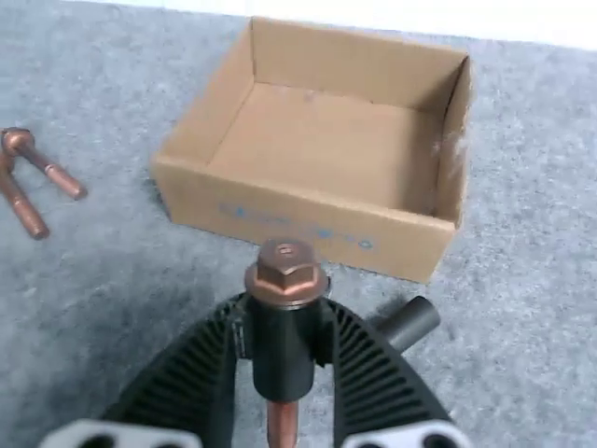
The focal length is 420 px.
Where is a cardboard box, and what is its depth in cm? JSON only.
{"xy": [320, 137], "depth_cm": 30.5}
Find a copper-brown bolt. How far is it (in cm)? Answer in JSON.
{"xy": [17, 139], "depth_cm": 27.9}
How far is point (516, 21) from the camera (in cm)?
37.8
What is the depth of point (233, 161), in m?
0.287
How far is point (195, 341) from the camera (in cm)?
10.1
